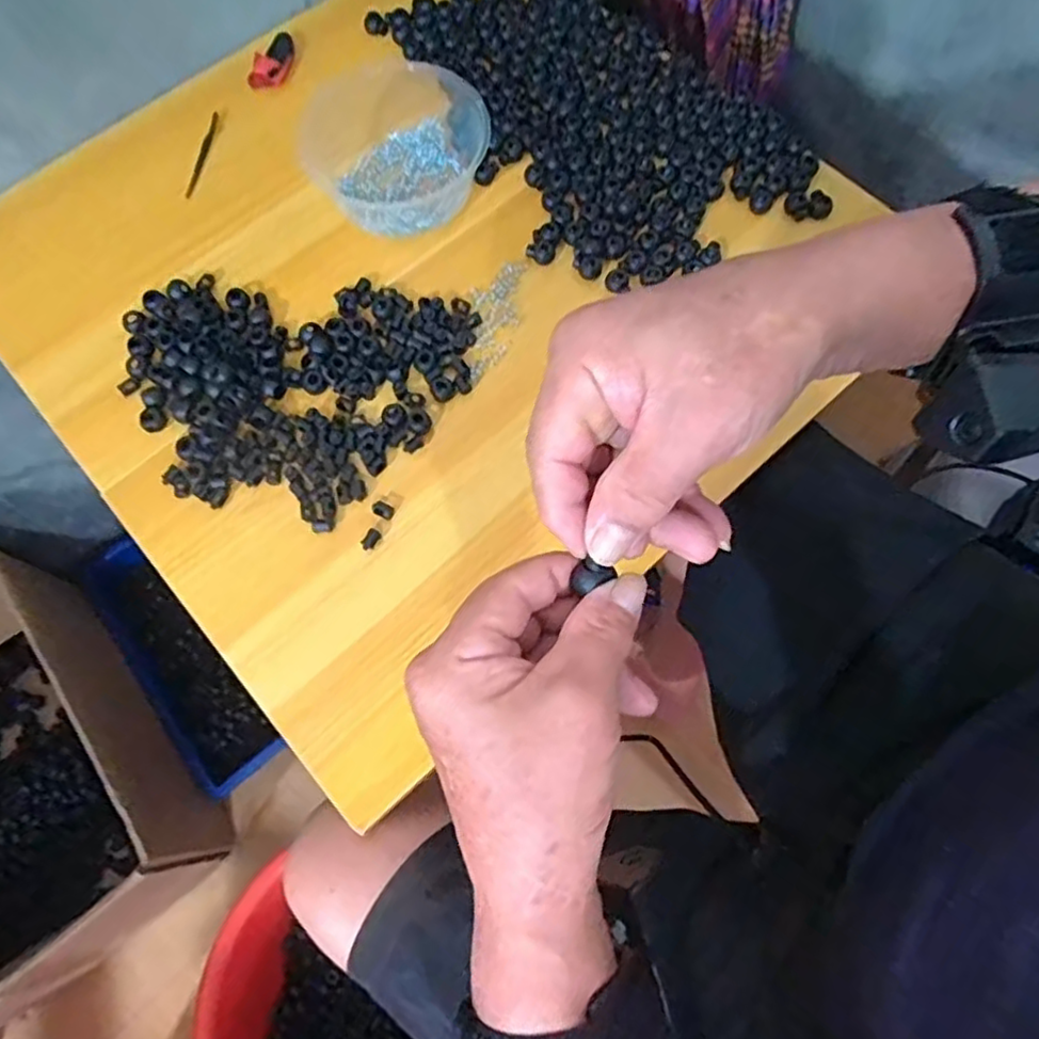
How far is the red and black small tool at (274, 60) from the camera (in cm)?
60.6
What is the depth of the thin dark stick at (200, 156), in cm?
58.2
